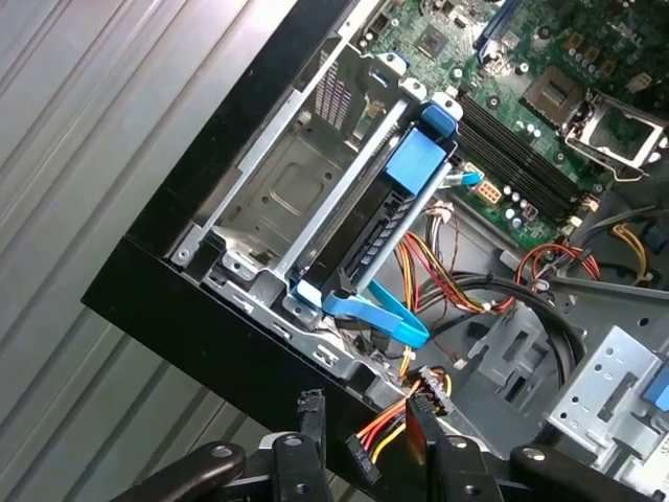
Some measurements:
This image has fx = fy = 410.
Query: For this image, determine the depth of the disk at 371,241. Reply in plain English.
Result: That's 0.213 m.
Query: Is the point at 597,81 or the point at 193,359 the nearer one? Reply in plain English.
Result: The point at 193,359, by the look of it.
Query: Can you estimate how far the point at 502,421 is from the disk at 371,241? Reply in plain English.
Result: Approximately 0.181 m.
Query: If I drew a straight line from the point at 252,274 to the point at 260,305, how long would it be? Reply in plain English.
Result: 0.018 m or so.
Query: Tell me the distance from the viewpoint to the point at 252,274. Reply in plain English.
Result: I'd estimate 0.203 m.
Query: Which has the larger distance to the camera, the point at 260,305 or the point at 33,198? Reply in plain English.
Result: My answer is the point at 33,198.
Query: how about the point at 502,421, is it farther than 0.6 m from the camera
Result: no
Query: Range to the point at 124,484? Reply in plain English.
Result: The point at 124,484 sits about 0.365 m away.
